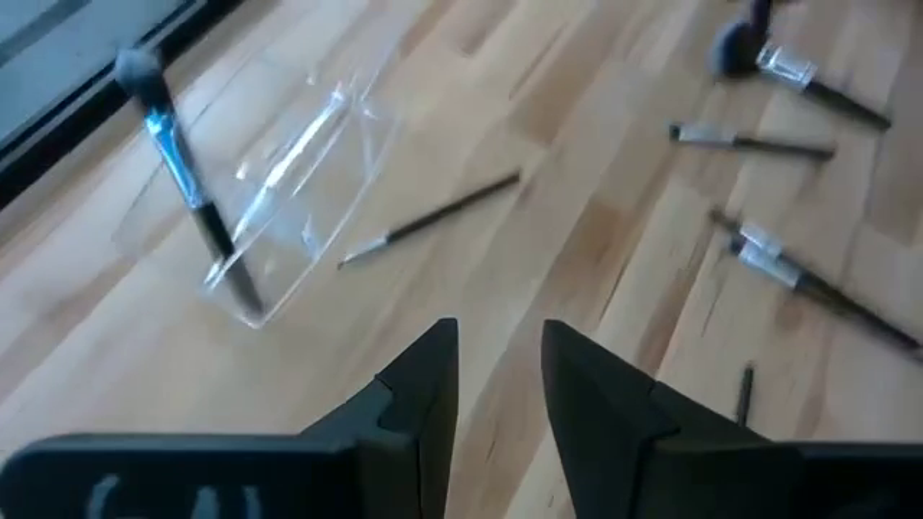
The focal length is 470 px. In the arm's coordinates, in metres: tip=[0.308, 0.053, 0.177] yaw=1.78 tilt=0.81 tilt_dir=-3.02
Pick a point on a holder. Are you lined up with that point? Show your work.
Holder: pixel (289, 188)
Spot straight below the gripper: (457, 434)
Gap right in the picture ≈ -0.115 m
Gap up in the picture ≈ 0.156 m
Picture right, in the arm's axes = (cos(yaw), sin(yaw)) = (cos(1.78), sin(1.78)) = (-0.208, 0.978)
Picture up, in the arm's axes = (-sin(yaw), cos(yaw)) = (-0.978, -0.208)
Move = gap right * picture right + gap up * picture up = -0.115 * (-0.208, 0.978) + 0.156 * (-0.978, -0.208) = (-0.129, -0.145) m
New position = tip + move = (0.308, 0.053) + (-0.129, -0.145) = (0.179, -0.092) m
Length of the move = sqrt((-0.129)^2 + (-0.145)^2) = 0.194 m
Lined up (within 0.02 m)? 0.194 >= 0.02, so no
